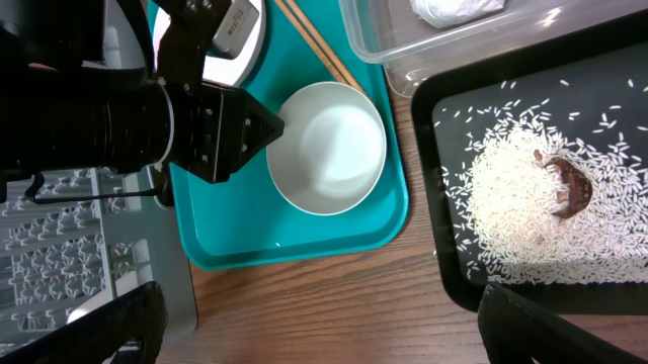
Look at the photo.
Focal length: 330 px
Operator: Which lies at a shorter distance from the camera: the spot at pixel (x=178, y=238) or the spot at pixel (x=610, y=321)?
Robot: the spot at pixel (x=610, y=321)
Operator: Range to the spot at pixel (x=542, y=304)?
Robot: 9.7 in
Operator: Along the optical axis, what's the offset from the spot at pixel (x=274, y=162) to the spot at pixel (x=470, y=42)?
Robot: -4.9 in
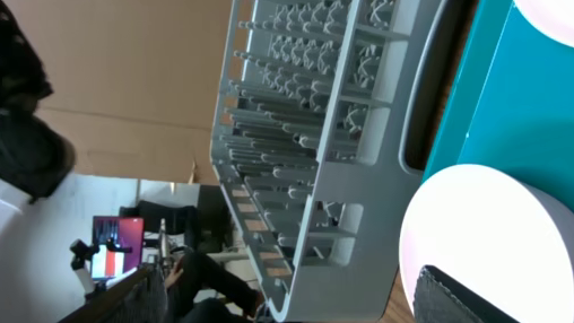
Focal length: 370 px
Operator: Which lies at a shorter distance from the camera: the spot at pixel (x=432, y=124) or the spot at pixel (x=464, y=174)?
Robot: the spot at pixel (x=464, y=174)
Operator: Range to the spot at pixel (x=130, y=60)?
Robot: 30.8 in
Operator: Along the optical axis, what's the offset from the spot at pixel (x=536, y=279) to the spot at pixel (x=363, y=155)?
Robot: 3.5 in
